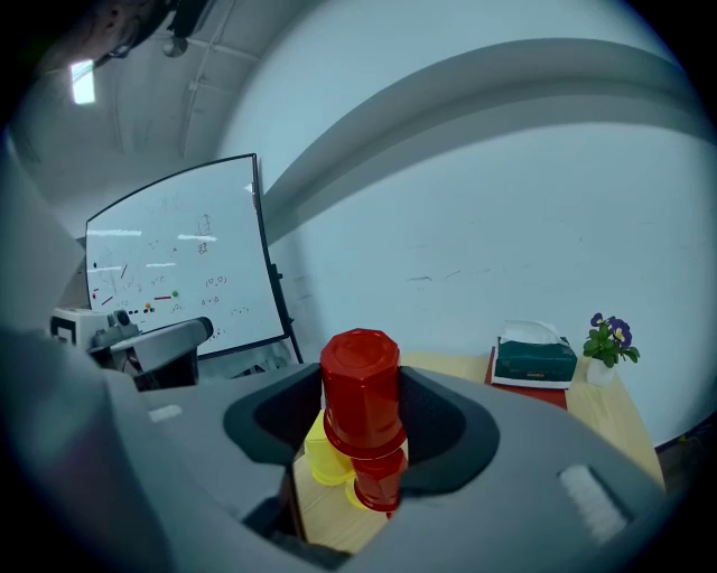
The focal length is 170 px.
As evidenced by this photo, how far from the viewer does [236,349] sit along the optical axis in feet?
1.97

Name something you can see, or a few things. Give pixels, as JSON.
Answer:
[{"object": "whiteboard", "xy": [180, 263]}, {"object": "yellow cups", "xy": [318, 457]}]

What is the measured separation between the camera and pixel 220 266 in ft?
1.92

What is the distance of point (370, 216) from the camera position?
1.818 feet

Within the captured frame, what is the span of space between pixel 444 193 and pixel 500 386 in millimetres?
480

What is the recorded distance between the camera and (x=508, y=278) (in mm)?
352

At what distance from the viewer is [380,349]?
0.10 m

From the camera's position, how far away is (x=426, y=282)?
0.49m

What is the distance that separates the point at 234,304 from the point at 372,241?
2.027 ft

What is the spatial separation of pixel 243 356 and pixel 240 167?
3.564 feet

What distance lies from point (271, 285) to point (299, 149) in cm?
53.6

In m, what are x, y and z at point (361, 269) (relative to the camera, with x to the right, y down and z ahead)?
(-0.004, -0.054, 0.621)

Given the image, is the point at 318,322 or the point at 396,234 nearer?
the point at 396,234

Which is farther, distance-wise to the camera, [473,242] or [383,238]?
[383,238]

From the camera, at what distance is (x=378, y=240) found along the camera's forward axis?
55.6cm

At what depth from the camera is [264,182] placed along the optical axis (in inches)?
25.05

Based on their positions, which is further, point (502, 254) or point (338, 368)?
point (502, 254)

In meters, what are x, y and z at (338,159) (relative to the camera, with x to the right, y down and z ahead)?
(-0.088, -0.469, 0.551)
